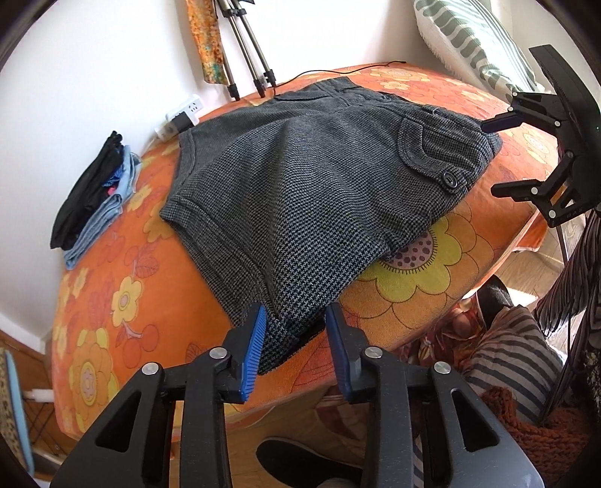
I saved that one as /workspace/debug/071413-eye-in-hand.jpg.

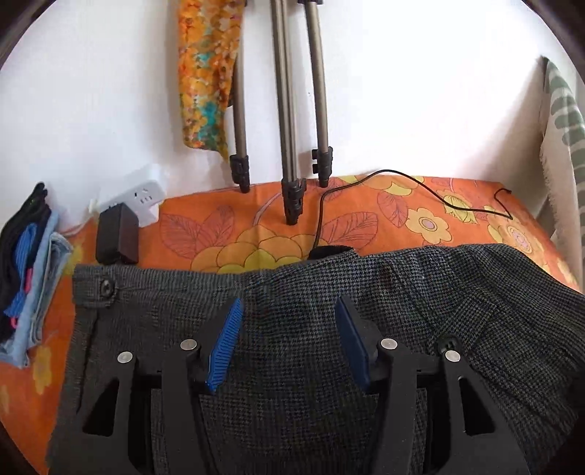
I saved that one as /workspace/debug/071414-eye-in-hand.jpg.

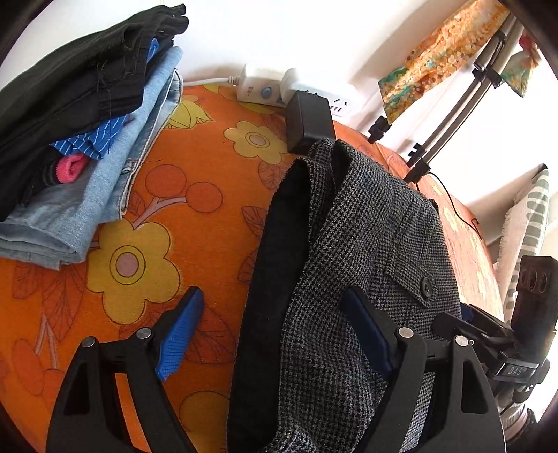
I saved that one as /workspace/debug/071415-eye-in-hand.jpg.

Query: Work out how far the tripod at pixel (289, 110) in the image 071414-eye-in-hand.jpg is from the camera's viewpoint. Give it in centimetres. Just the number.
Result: 15.8
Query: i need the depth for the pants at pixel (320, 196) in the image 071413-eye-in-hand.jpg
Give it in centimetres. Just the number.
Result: 17.1
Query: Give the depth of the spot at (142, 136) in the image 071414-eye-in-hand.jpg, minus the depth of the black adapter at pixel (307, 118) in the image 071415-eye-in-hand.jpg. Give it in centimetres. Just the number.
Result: 3.5
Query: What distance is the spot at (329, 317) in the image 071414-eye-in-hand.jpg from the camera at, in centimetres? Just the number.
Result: 12.5
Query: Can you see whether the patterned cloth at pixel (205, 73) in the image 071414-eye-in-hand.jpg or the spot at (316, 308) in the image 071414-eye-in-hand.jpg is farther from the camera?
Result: patterned cloth at pixel (205, 73) in the image 071414-eye-in-hand.jpg
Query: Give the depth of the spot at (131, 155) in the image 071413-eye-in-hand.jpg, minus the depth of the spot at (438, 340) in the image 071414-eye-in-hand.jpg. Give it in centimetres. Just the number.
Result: 30.6
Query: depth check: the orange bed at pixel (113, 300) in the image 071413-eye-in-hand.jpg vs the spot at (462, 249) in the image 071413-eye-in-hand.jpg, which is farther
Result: orange bed at pixel (113, 300) in the image 071413-eye-in-hand.jpg
